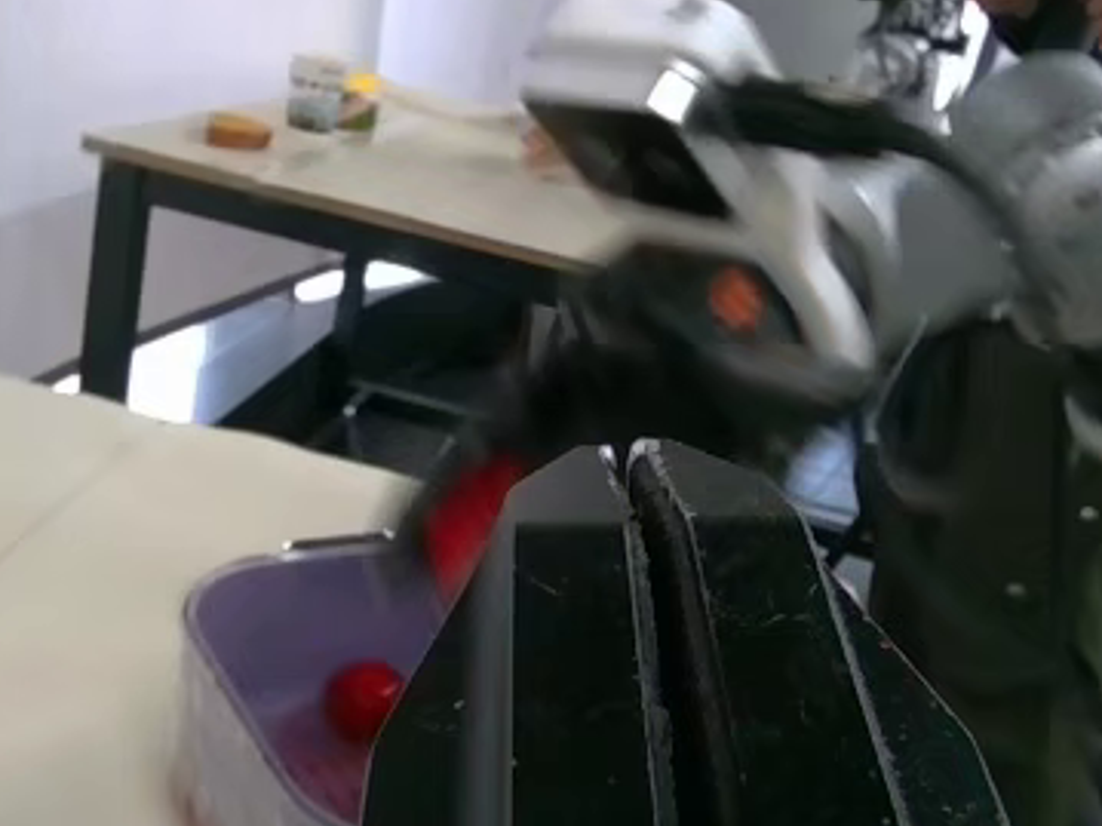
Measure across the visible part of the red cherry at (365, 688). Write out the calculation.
Actual size ≈ 2.7 cm
Endpoints: (337, 729), (384, 664)
Apparent size = √((384 - 337)² + (729 - 664)²) = 80 px
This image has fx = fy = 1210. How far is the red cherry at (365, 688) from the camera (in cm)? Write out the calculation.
Distance from the camera = focal length · actual size / apparent size = 1210 · 2.7 / 80 = 40.8 cm
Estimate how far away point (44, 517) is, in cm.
55.5
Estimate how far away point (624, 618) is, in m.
0.07
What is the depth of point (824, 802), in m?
0.06
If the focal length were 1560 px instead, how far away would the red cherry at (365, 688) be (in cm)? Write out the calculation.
Distance from the camera = focal length · actual size / apparent size = 1560 · 2.7 / 80 = 52.6 cm
